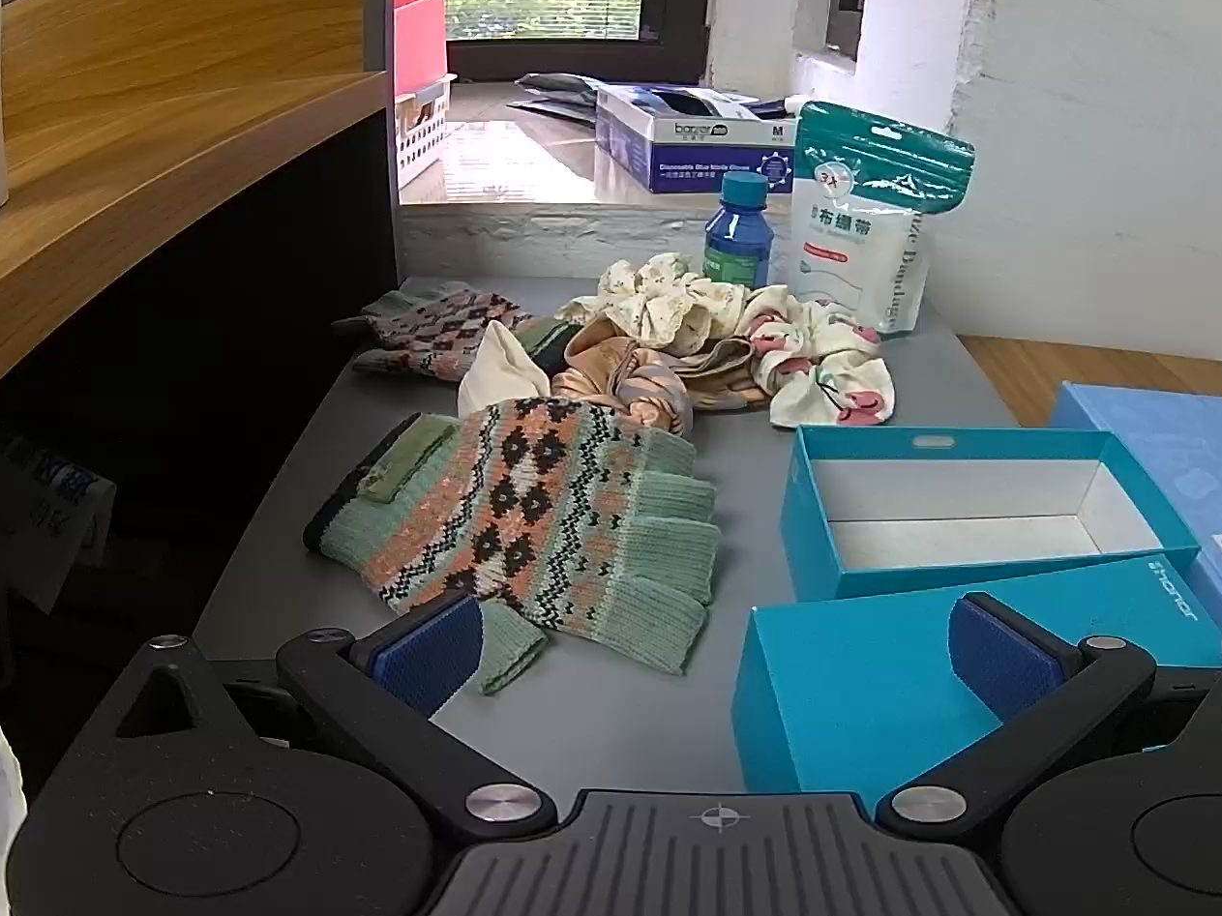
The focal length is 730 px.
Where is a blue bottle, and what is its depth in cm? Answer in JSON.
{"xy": [736, 230], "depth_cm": 43.6}
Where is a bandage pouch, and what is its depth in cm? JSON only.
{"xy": [861, 230], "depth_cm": 44.6}
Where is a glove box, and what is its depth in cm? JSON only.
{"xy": [687, 138], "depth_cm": 53.4}
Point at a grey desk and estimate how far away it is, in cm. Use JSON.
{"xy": [611, 714], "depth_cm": 22.5}
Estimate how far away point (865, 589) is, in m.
0.22
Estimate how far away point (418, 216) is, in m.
0.50
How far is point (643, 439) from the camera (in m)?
0.29
